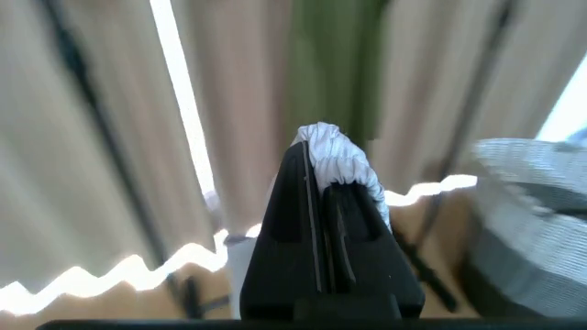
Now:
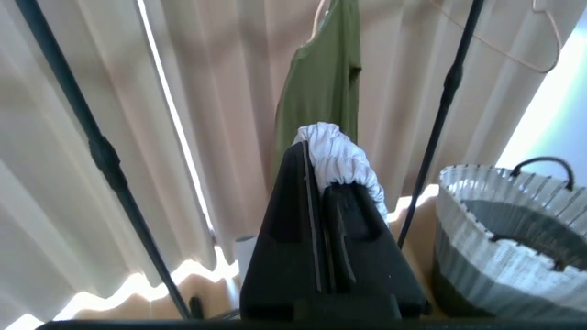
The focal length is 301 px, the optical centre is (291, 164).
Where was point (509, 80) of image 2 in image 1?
[559, 43]
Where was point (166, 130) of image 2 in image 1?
[160, 72]
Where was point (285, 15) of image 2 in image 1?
out of view
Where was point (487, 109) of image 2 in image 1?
[530, 80]
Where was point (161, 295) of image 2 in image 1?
[154, 283]
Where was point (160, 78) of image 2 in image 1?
[152, 0]
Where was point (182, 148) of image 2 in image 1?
[178, 98]
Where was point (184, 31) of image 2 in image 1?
out of view
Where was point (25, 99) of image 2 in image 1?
out of view
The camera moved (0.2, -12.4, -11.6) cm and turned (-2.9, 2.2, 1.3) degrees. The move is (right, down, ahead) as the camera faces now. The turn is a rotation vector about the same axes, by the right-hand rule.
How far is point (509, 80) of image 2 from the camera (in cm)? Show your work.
Same point in image 1: (559, 43)
Lens distortion: small
Corrected for the turn = (559, 43) rotated by (2.9, -2.2, -1.3) degrees = (542, 23)
Parallax in y = 23 - 80 = -57 px
Pixels from centre = 23 - 164 = -141 px
Depth = (focal length * move down - pixels from centre * move ahead) / parallax = (301 * (-12.4) - (-141) * (-11.6)) / (-57) = (-3732.4 - 1635.6) / (-57) = -5368 / (-57) = 94.2 cm
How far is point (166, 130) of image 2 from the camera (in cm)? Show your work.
Same point in image 1: (160, 72)
Lens distortion: small
Corrected for the turn = (160, 72) rotated by (2.9, -2.2, -1.3) degrees = (141, 56)
Parallax in y = 56 - 130 = -74 px
Pixels from centre = 56 - 164 = -108 px
Depth = (focal length * move down - pixels from centre * move ahead) / parallax = (301 * (-12.4) - (-108) * (-11.6)) / (-74) = (-3732.4 - 1252.8) / (-74) = -4985.2 / (-74) = 67.4 cm
